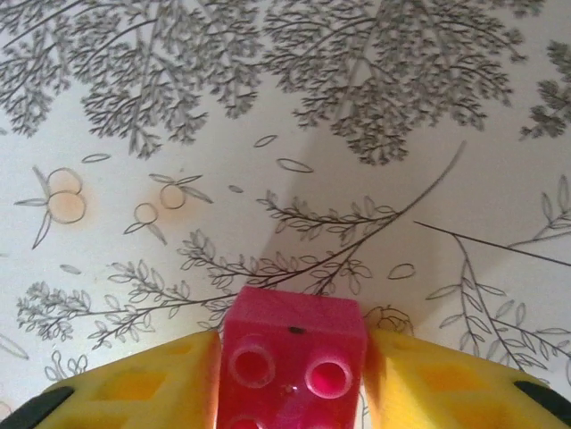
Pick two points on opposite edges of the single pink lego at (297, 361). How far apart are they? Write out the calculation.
Actual span ≈ 3.0 cm
Edge pixels: (221, 357), (363, 366)
Span in the image = √((363 − 221)² + (366 − 357)²) = 142 px
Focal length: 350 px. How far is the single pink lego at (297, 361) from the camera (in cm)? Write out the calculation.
Distance = focal length × actual span ÷ span in the image = 350 × 3.0 ÷ 142 = 7.4 cm
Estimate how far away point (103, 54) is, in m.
0.088
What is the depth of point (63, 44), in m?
0.088
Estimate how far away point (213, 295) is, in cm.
9.5
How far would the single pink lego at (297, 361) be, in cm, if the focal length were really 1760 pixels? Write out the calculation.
Distance = focal length × actual span ÷ span in the image = 1760 × 3.0 ÷ 142 = 37.2 cm
